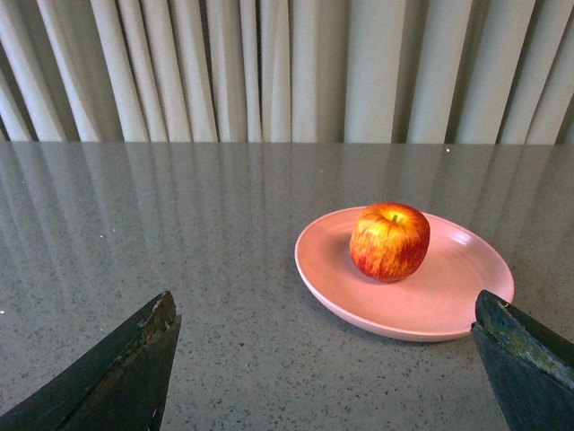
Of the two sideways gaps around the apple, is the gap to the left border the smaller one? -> no
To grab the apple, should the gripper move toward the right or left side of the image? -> right
